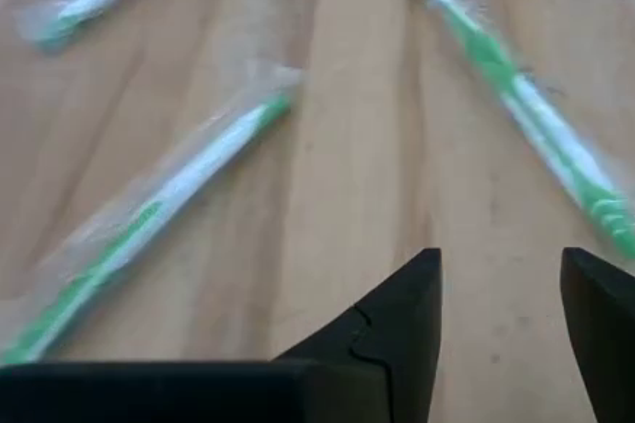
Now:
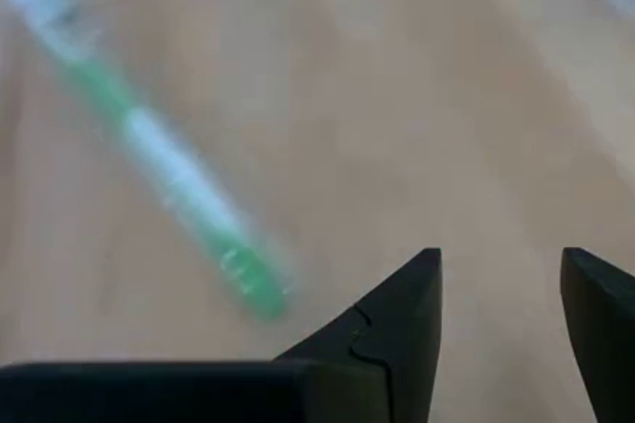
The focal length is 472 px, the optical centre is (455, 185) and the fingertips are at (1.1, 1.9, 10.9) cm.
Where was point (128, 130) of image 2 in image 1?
[515, 89]
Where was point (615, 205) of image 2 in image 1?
out of view
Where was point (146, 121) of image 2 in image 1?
[527, 85]
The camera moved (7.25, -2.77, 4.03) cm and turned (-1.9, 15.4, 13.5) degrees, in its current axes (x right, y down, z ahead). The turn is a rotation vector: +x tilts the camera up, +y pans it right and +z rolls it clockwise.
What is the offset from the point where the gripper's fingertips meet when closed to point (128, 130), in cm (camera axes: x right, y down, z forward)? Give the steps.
Match in image 1: (515, 89)
Lens distortion: small
Without the rotation = (515, 89) rotated by (1.9, -15.4, -13.5) degrees = (362, 75)
Shift in x = 362 - 128 = 234 px
Pixels from centre = 362 - 455 = -93 px
Depth = (focal length × move right - pixels from centre × move ahead) / shift = (472 × 7.25 - (-93) × 4.03) / 234 = (3422 - (-374.79)) / 234 = 3796.79 / 234 = 16.2 cm
Right of the camera ≈ -11.4 cm
Down from the camera ≈ -1.9 cm
Offset = (right, down, depth) - fingertips = (-11.4, -1.9, 16.2) - (1.1, 1.9, 10.9) = (-12.5, -3.8, 5.3) cm
Between the fingers? no
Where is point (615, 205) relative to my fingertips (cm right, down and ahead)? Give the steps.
Match in image 1: out of view, so can't triangulate
Depth by eye ≈ 16.5 cm
Right of the camera = (x - centre x) × depth / focal length = (615 - 455) × 16.5 / 472 = 5.6 cm
Down from the camera = (y - centre y) × depth / focal length = (205 - 185) × 16.5 / 472 = 0.7 cm
Offset = (right, down, depth) - fingertips = (5.6, 0.7, 16.5) - (1.1, 1.9, 10.9) = (4.5, -1.2, 5.6) cm
Between the fingers? no
